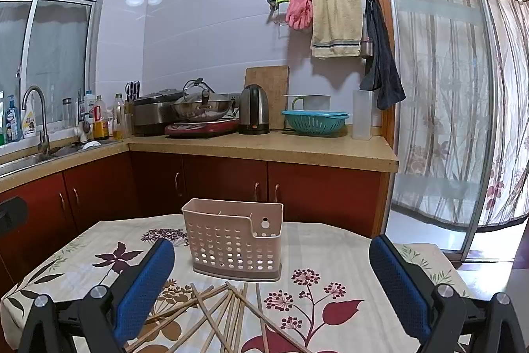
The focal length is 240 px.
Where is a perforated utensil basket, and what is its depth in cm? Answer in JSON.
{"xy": [234, 238], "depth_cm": 41.5}
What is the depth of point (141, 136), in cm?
115.2
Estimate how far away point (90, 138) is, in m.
1.14
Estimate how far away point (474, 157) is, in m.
1.08
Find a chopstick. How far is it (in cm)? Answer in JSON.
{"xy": [263, 326], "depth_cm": 32.6}
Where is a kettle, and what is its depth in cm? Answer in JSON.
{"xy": [254, 102], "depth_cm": 103.5}
